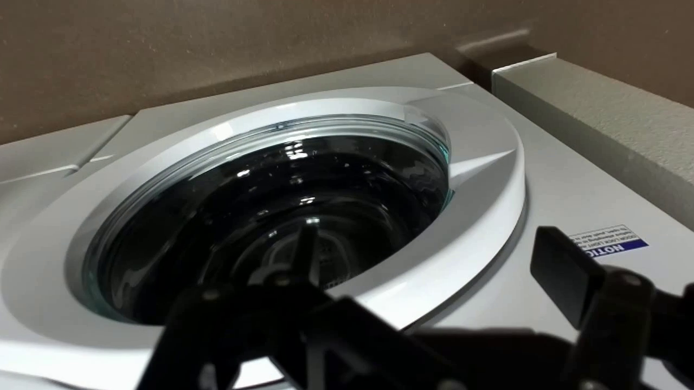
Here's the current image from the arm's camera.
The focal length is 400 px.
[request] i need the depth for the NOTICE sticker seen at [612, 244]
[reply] 31.9 centimetres
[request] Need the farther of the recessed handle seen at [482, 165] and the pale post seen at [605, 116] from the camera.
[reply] The pale post
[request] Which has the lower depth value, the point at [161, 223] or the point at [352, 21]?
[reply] The point at [161, 223]
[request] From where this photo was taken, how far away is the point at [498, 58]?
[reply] 88.6 centimetres
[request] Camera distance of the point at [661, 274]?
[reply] 28.5 centimetres
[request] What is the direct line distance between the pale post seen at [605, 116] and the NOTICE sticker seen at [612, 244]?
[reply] 34.3 centimetres
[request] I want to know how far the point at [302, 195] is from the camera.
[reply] 56.0 centimetres
